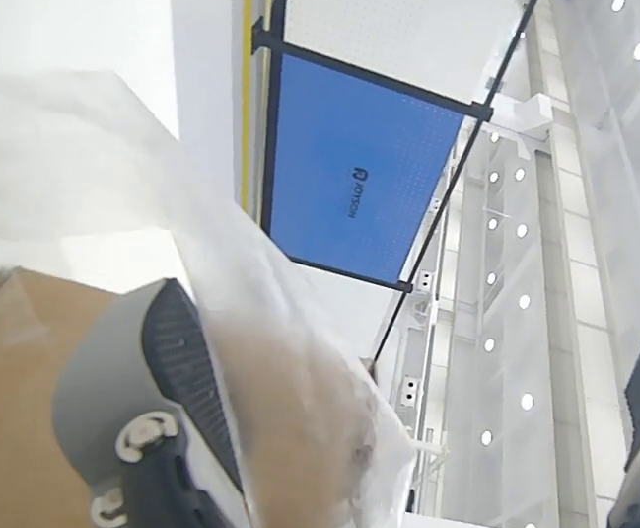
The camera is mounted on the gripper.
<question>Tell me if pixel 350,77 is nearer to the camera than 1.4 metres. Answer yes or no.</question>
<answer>No</answer>
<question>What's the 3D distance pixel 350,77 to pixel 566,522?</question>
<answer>That's roughly 537.0 centimetres.</answer>
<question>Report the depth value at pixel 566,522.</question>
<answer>Close to 483.8 centimetres.</answer>
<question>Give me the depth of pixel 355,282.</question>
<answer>The depth is 343.7 centimetres.</answer>
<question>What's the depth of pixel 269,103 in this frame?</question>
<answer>Roughly 257.2 centimetres.</answer>
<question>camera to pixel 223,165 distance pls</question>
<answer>242.8 centimetres, roughly.</answer>
